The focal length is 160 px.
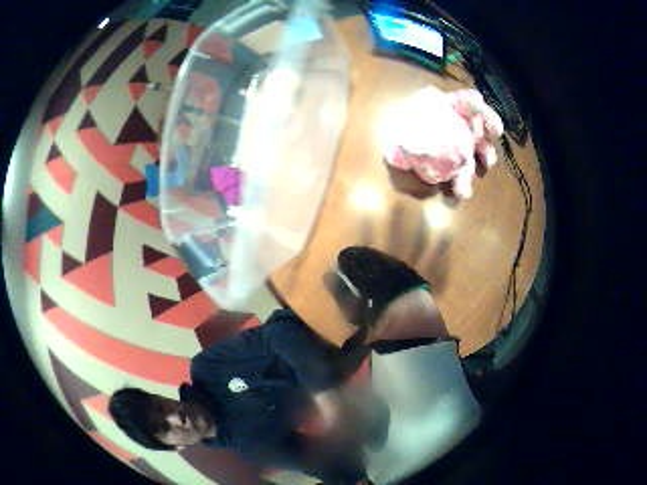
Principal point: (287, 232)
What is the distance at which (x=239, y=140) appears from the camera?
352 millimetres

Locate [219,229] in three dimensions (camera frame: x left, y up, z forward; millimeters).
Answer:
(156, 6, 345)

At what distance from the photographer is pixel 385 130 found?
179mm

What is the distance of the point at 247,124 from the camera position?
13.47 inches

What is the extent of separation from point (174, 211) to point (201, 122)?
20.6cm

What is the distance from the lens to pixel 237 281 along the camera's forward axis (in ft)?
0.444

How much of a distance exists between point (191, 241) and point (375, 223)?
325 millimetres

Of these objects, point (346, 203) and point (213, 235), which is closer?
point (346, 203)

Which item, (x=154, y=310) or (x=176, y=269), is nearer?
(x=154, y=310)

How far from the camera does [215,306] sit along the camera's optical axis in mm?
1189

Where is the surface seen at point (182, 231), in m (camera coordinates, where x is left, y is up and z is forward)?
(0.234, 0.001, 0.314)

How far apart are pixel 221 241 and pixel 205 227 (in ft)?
0.231

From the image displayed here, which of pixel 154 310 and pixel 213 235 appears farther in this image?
pixel 154 310

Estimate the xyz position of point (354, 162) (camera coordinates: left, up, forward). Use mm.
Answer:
(-105, 107, 218)

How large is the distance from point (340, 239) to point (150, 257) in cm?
166.8

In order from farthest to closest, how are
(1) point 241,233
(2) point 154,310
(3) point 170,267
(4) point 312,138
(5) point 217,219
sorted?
1. (3) point 170,267
2. (2) point 154,310
3. (5) point 217,219
4. (4) point 312,138
5. (1) point 241,233

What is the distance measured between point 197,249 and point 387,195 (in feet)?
1.059

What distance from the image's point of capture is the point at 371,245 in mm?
227

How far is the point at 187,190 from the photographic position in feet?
1.019

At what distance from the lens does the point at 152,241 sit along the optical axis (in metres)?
1.281

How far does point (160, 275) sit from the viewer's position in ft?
3.692

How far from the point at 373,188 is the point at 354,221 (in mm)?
58

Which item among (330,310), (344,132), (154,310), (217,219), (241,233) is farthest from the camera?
(154,310)
